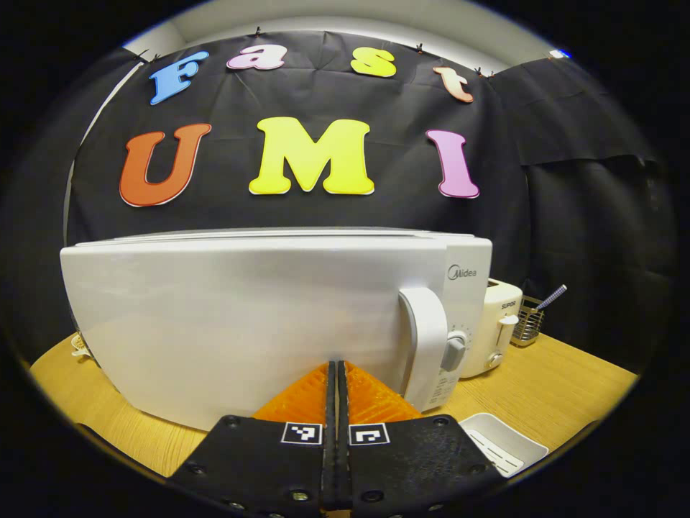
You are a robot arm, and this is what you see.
As the crow flies, point (334, 206) to the white microwave @ (246, 316) is 52.4 centimetres.
The camera depth at the white microwave @ (246, 316) is 12.4 centimetres.
Measured point to point, point (168, 182) and point (315, 399) are 68.1 centimetres apart.
The actual distance between point (299, 343) and point (502, 142) is close to 106.3 centimetres.
From where the picture was taken, point (334, 206) is about 60.7 centimetres away.
